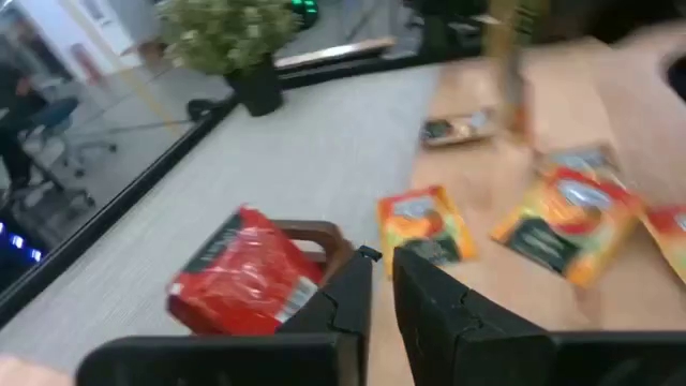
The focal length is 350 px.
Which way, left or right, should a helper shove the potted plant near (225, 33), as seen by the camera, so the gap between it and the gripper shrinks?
right
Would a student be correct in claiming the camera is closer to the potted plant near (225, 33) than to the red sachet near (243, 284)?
no
